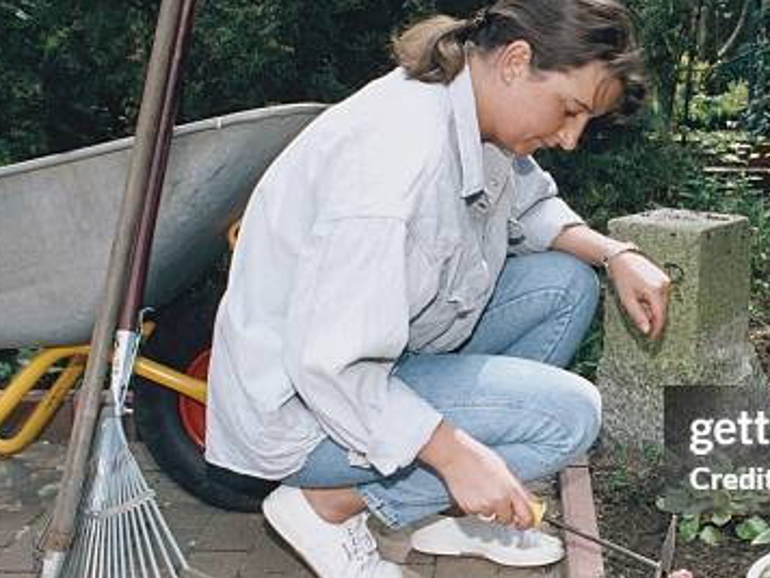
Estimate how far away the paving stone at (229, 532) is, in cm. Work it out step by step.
Opposite edges: (186, 532), (263, 531)
Physical span ≈ 18.6 cm
Span in the image = √((263 − 186)² + (532 − 531)²) = 77 px
Focal length ≈ 1200 px
Depth = focal length × physical span ÷ span in the image = 1200 × 18.6 ÷ 77 = 289.9 cm
